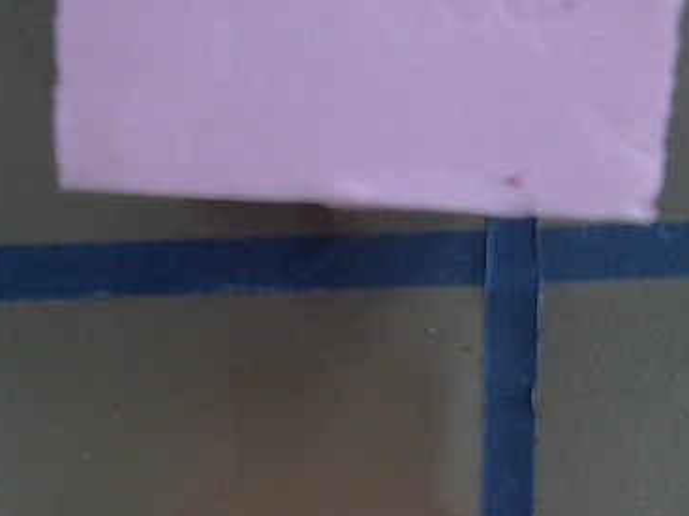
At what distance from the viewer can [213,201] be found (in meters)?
0.147

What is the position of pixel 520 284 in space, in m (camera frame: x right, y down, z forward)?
(0.030, 0.005, 0.156)

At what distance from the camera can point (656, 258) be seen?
0.158 metres

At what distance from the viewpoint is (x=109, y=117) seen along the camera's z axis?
3.35 inches

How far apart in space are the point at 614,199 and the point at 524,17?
21 mm

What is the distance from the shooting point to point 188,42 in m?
0.085

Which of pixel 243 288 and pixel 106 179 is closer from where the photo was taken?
pixel 106 179

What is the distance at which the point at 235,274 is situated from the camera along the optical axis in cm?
14.9

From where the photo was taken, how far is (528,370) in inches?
6.24

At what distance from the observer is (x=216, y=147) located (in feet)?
0.285

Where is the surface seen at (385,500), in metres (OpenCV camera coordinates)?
(0.007, 0.044, 0.159)

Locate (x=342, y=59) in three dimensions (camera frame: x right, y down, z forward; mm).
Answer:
(0, -20, 87)

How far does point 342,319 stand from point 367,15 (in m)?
0.075

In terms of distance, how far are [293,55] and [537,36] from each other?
2.4 cm

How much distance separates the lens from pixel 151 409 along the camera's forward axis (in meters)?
0.152

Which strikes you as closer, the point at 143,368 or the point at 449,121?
the point at 449,121

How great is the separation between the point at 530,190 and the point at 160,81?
1.53 inches

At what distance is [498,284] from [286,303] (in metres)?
0.037

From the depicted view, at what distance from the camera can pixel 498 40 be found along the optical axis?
3.49 inches

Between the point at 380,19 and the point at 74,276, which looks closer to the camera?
the point at 380,19

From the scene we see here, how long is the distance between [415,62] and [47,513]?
0.361 ft
